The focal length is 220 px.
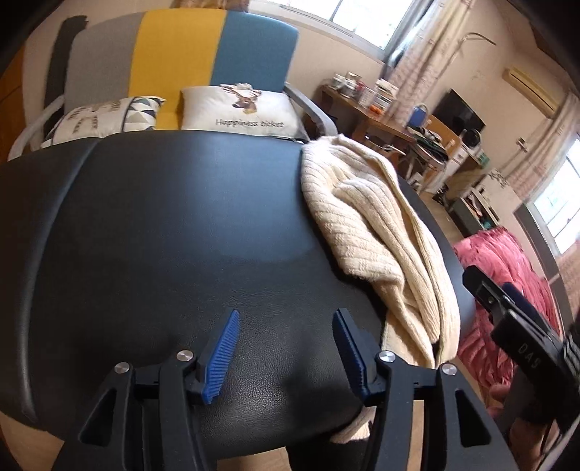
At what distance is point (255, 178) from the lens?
1.287 feet

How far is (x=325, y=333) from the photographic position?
274mm

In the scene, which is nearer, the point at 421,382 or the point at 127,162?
the point at 421,382

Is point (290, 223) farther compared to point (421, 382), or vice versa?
point (290, 223)

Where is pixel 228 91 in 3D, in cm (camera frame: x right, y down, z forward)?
(-26.1, -68.4, 75.3)

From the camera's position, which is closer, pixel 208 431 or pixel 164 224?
pixel 208 431

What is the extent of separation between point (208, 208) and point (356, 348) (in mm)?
291

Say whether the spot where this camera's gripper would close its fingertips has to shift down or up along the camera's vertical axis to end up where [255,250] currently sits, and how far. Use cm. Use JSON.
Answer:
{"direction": "up", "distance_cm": 3.5}

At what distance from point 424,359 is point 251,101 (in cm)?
103.8

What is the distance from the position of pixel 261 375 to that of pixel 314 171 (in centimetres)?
36.4

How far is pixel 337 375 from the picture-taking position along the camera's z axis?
245mm

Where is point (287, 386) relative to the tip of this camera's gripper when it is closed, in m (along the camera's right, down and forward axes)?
(-0.001, 0.120, 0.089)

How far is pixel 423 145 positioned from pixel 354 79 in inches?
36.92

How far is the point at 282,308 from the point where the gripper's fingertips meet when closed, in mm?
148

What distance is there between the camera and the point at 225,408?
0.182 metres

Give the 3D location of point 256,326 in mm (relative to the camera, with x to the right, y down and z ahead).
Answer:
(-37, 90, 248)

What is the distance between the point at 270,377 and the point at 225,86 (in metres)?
1.054

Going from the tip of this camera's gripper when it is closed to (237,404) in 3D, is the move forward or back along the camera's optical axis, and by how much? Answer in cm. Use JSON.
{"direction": "forward", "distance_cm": 5.9}

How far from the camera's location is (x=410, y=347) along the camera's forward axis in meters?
0.294

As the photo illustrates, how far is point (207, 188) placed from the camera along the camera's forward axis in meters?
0.335

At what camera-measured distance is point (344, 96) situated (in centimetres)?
124.6

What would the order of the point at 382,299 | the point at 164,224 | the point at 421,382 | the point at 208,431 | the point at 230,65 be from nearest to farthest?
the point at 421,382, the point at 208,431, the point at 164,224, the point at 382,299, the point at 230,65

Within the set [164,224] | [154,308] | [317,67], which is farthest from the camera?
[317,67]

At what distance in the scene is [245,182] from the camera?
1.230 feet

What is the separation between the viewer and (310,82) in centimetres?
130.5

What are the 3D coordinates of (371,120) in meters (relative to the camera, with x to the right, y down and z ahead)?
(0.531, -0.828, 1.176)

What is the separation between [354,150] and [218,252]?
15.49 inches
